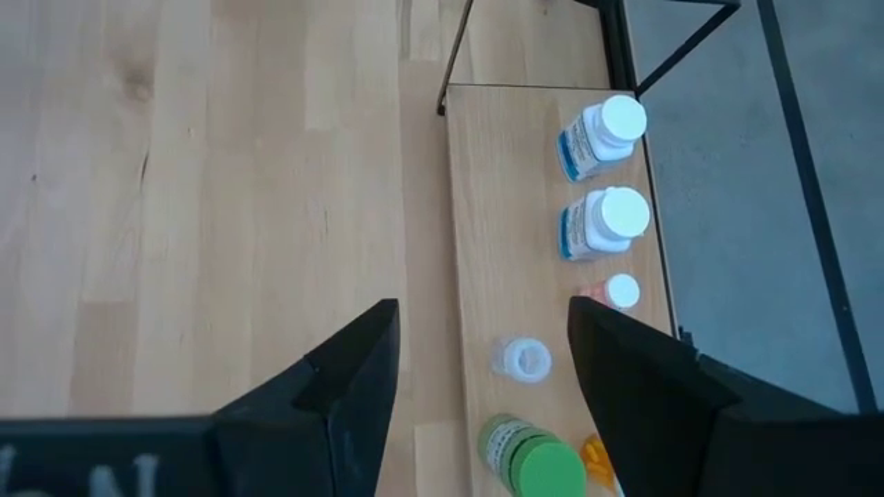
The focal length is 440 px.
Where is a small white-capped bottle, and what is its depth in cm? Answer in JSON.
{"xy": [522, 358], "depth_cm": 33.2}
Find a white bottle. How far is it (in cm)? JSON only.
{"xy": [597, 142], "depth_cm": 36.2}
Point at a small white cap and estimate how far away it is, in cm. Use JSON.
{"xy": [622, 287], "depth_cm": 34.6}
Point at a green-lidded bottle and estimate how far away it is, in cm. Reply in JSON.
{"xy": [535, 464], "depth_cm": 27.8}
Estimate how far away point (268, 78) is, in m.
0.45
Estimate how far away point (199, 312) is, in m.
0.39
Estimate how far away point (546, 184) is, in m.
0.42
